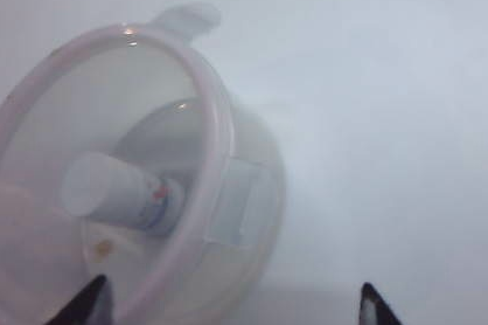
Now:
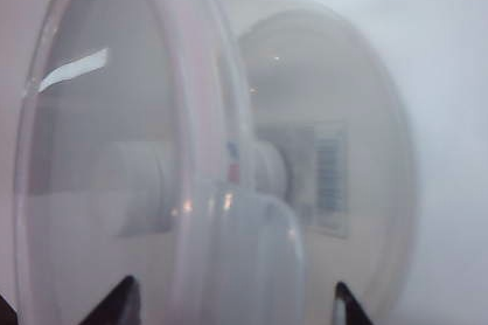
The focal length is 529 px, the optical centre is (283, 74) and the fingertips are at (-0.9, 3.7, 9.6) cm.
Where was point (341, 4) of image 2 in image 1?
[252, 98]
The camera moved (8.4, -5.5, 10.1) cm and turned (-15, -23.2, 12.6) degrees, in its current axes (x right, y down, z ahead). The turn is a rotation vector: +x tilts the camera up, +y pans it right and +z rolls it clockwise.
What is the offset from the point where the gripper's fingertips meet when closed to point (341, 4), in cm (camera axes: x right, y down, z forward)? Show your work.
Same point in image 1: (252, 98)
Lens distortion: small
With the camera's turn undone = (252, 98) rotated by (15, 23.2, -12.6) degrees = (466, -65)
Disparity in x = 466 − 341 = 125 px
Pixels from centre = 466 − 283 = 183 px
Depth = (focal length × move right − pixels from centre × move ahead) / disparity = (529 × 8.4 − 183 × 10.1) / 125 = (4443.6 − 1848.3) / 125 = 2595.3 / 125 = 20.8 cm
Right of the camera = (x − centre x) × depth / focal length = (341 − 283) × 20.8 / 529 = 2.3 cm
Down from the camera = (y − centre y) × depth / focal length = (4 − 74) × 20.8 / 529 = -2.8 cm
From the fingertips = (right, down, depth) − fingertips = (2.3, -2.8, 20.8) − (-0.9, 3.7, 9.6) = (3.2, -6.5, 11.2) cm
Is that point where the fingertips would close? no
